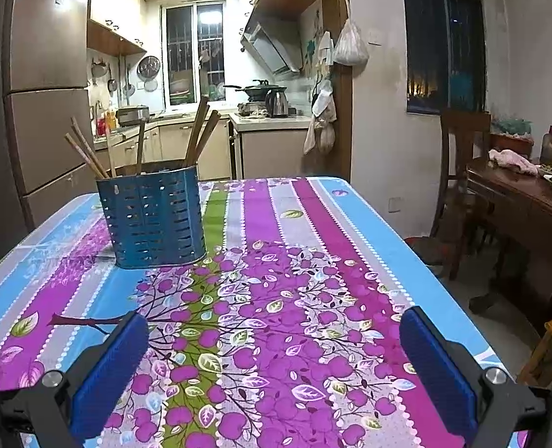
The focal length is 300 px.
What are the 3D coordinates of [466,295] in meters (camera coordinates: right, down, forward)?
(1.021, 0.379, 1.353)

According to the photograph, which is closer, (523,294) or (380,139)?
(523,294)

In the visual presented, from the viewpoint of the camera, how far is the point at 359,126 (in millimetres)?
1540

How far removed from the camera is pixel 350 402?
0.22m

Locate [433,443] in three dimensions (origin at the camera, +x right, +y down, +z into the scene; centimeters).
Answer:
(12.7, 17.5, 17.0)

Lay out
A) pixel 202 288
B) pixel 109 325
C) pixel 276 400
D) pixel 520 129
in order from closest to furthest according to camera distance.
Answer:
pixel 276 400, pixel 109 325, pixel 202 288, pixel 520 129

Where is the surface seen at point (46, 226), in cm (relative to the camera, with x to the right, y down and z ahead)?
(-55.1, 0.4, 57.4)

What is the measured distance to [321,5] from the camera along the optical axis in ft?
5.12

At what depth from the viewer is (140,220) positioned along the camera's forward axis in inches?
15.38

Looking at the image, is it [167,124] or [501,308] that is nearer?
[501,308]

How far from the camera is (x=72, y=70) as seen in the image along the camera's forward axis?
0.96m

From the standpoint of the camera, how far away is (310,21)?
182.9 cm

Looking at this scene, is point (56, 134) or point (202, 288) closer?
point (202, 288)

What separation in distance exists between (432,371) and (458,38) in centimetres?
230.5

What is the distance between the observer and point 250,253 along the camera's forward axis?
1.503 feet

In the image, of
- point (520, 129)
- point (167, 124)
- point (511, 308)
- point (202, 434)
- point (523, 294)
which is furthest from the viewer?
point (167, 124)

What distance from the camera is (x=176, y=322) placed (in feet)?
1.04

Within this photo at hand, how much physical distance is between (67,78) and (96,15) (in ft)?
3.53

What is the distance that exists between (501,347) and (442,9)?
2028 mm

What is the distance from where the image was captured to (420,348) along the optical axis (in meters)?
0.09

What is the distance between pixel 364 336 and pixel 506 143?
1.96 metres

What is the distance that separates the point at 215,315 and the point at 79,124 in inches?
48.41

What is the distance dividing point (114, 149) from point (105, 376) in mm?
1968
